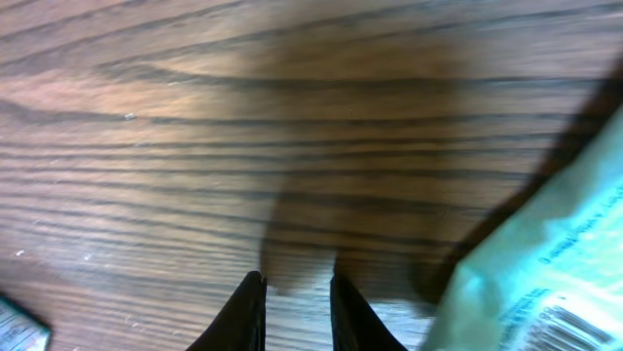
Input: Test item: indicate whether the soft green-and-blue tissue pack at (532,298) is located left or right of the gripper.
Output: right
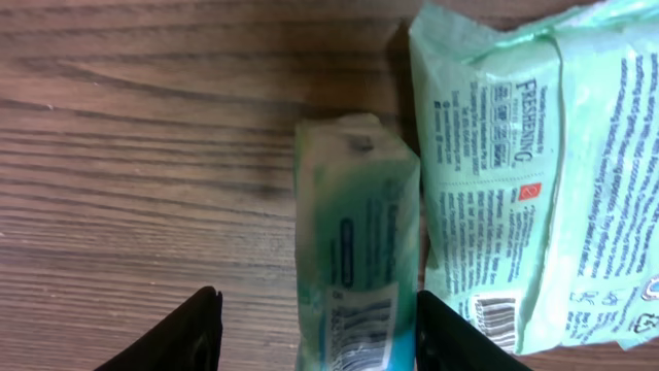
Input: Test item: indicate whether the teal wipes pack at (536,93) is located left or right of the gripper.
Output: right
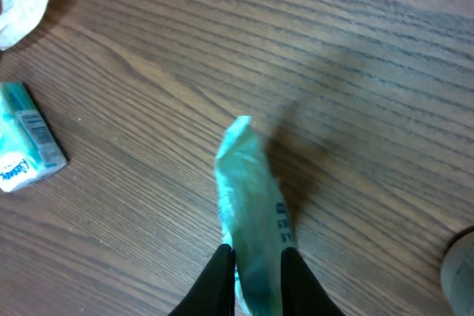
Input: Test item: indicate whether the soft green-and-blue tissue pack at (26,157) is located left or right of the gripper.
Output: left
